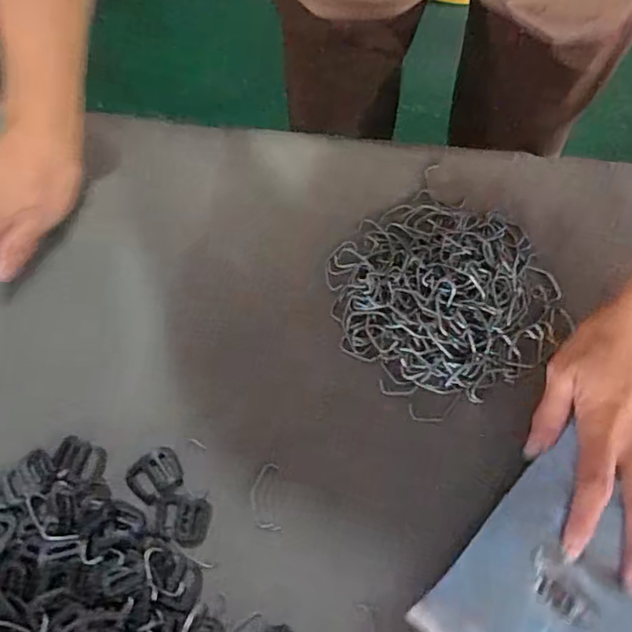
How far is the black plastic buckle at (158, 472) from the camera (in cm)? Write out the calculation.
Opposite edges: (127, 487), (181, 464)
Actual span ≈ 3.7 cm
Apparent span = √((181 - 127)² + (487 - 464)²) = 59 px
Focal length ≈ 560 px
Depth = focal length · actual span / apparent span = 560 · 3.7 / 59 = 35.1 cm
